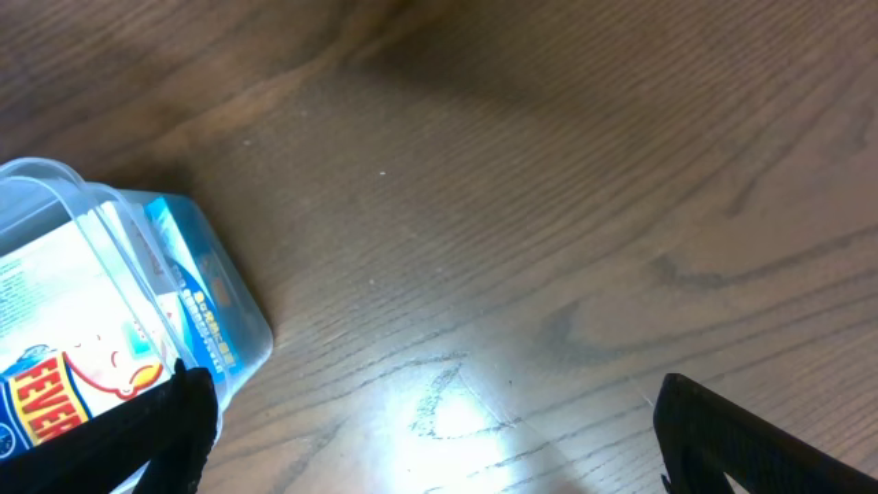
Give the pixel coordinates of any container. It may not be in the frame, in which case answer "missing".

(82, 206)

